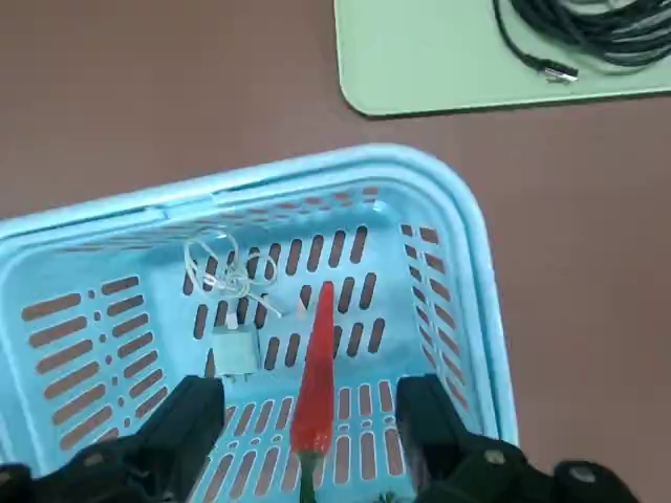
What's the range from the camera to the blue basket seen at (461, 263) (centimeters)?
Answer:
22cm
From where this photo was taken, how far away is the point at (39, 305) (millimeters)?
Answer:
286mm
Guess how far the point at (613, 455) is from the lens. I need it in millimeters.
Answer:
409mm
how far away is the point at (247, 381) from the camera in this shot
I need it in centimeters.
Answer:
42cm
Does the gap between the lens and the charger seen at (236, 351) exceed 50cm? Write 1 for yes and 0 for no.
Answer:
0
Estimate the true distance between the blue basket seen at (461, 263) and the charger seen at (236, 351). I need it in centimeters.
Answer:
26cm
